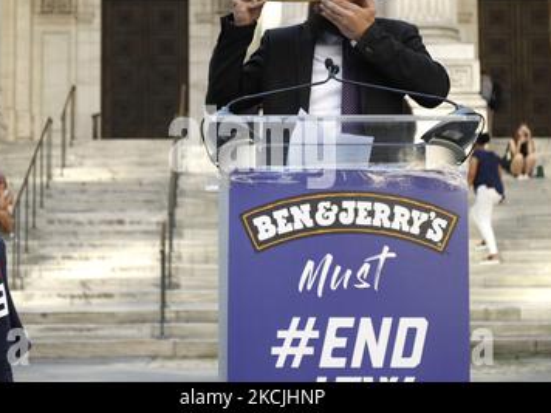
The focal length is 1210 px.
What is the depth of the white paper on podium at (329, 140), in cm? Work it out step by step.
Edge pixels: (289, 139), (373, 139)
Actual size parallel to the image plane ≈ 24.6 cm
Size in pixels = 373 − 289 = 84 px
Distance from the camera = focal length × actual size ÷ size in pixels = 1210 × 24.6 ÷ 84 = 354.4 cm
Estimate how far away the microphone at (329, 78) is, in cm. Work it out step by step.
Edge pixels: (217, 112), (343, 78)
Actual size parallel to the image plane ≈ 41.7 cm
Size in pixels = √((343 − 217)² + (112 − 78)²) = 131 px
Distance from the camera = focal length × actual size ÷ size in pixels = 1210 × 41.7 ÷ 131 = 385.2 cm
